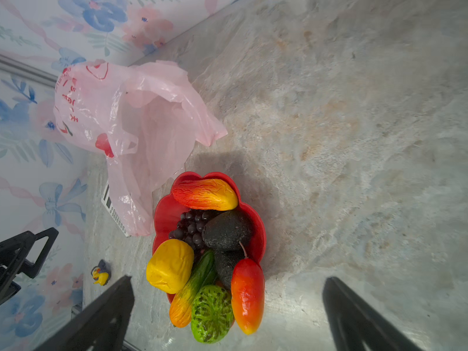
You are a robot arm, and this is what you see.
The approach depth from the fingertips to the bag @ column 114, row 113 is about 22.8 cm.
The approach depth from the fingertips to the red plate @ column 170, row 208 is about 28.1 cm.
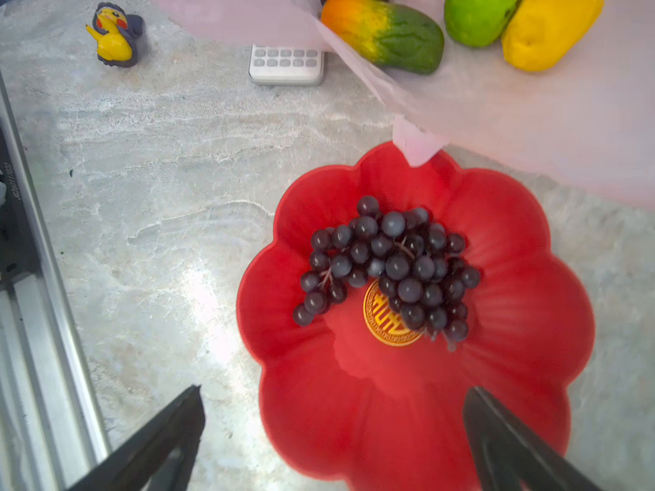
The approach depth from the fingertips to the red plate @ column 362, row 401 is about 8.8 cm.
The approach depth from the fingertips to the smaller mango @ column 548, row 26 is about 24.0 cm.
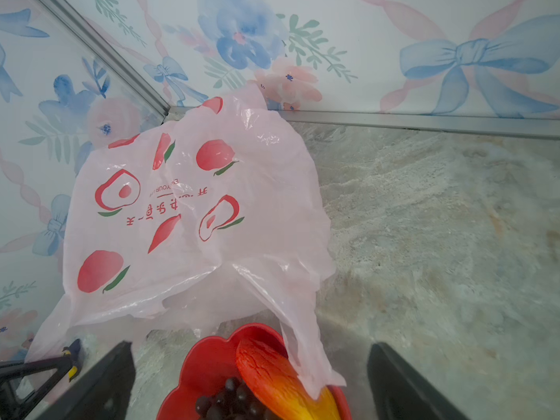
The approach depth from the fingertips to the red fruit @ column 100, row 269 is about 17.6 cm.
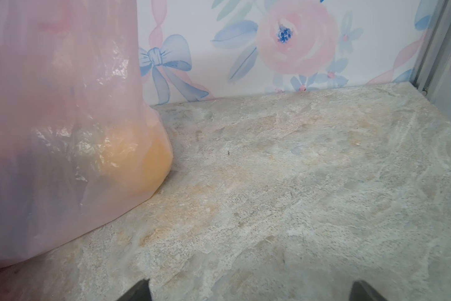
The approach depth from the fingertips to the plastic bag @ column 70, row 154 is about 12.3 cm.
